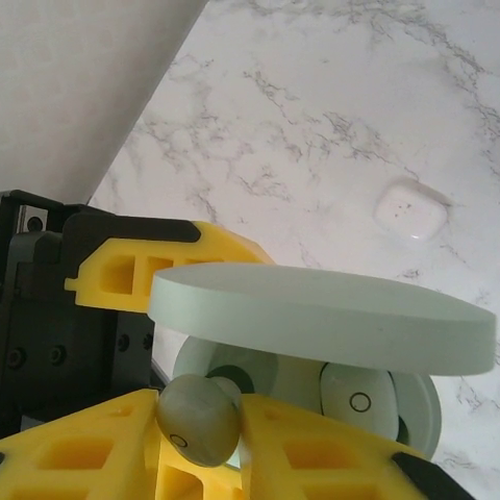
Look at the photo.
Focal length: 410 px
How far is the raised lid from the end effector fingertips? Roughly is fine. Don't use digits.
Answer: five centimetres
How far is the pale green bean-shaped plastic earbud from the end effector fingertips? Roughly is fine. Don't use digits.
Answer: one centimetre
